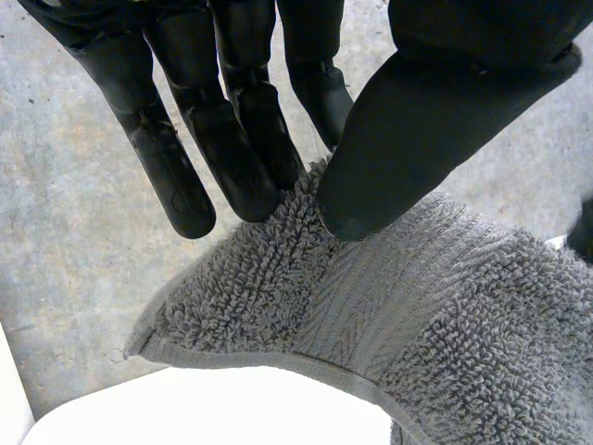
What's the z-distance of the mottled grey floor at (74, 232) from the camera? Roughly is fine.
approx. 571 mm

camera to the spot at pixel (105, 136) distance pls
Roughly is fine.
approx. 574 mm

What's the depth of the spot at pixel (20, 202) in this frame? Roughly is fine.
approx. 546 mm

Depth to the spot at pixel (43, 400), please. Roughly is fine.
approx. 573 mm

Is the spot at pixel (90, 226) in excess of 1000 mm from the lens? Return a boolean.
false

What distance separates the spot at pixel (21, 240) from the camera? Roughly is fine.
approx. 551 mm

